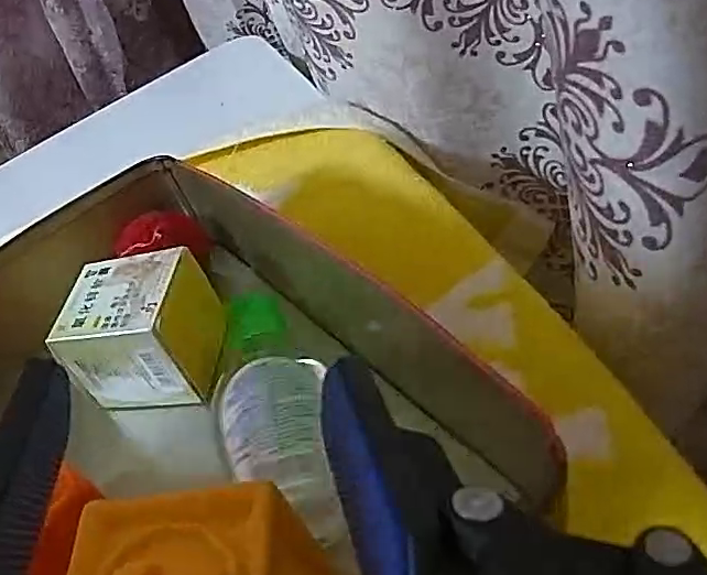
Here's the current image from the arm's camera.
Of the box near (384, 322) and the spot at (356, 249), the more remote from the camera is the spot at (356, 249).
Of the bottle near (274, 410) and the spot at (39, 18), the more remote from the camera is the spot at (39, 18).
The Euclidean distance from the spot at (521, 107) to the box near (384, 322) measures 20 cm.
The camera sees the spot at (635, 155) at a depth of 17 cm.
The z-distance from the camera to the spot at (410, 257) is 28 cm.
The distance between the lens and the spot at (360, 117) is 37 cm.
